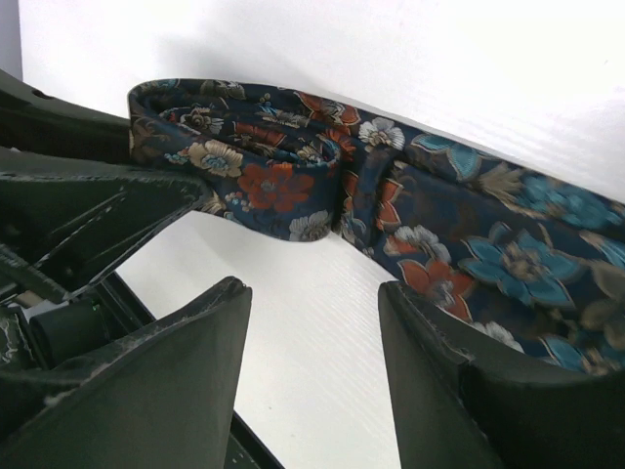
Find the distance between the spot at pixel (428, 287) and the camera. Answer in a sentence. Along the camera's viewing axis, the spot at pixel (428, 287) is 18.8 centimetres out.
Find the distance between the spot at pixel (38, 255) and the camera. Answer in a sentence. Along the camera's viewing axis, the spot at pixel (38, 255) is 18.5 centimetres out.
Find the distance between the spot at pixel (434, 379) and the camera. Answer in a sentence. Along the camera's viewing axis, the spot at pixel (434, 379) is 8.3 centimetres out.
Find the distance between the spot at pixel (69, 285) and the camera. Answer in a sentence. Along the camera's viewing axis, the spot at pixel (69, 285) is 19.6 centimetres out.
Find the distance between the spot at pixel (180, 96) and the camera. Answer in a sentence. Along the camera's viewing axis, the spot at pixel (180, 96) is 20.6 centimetres out.
Find the distance between the spot at pixel (280, 65) and the camera. Answer in a sentence. Along the camera's viewing axis, the spot at pixel (280, 65) is 22.8 centimetres out.
If you measured straight from the spot at pixel (180, 96) to the spot at pixel (38, 255) with a ruler, what would you get? Answer in a sentence. As the crow flies, the spot at pixel (180, 96) to the spot at pixel (38, 255) is 9.7 centimetres.
distance camera the spot at pixel (417, 427)
Answer in a sentence. The image puts the spot at pixel (417, 427) at a depth of 9.7 centimetres.
